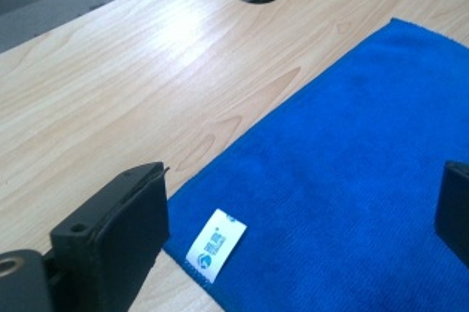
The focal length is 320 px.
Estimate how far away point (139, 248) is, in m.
0.08
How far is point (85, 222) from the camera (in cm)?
6.4
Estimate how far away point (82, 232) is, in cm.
6.1
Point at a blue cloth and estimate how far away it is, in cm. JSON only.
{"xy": [341, 268], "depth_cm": 18.0}
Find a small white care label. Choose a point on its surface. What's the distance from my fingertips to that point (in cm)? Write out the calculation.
Where the fingertips would meet: pixel (294, 180), depth ≈ 11.4 cm
Small white care label: pixel (224, 229), depth ≈ 18.3 cm
Ahead = object depth - fingertip depth = 18.3 - 11.4 = 6.9 cm
Right of the fingertips ≈ -3.4 cm
Down from the fingertips ≈ 3.3 cm
Straight-line distance = sqrt(ahead^2 + right^2 + down^2) = sqrt(6.9^2 + (-3.4)^2 + 3.3^2) = 8.4 cm
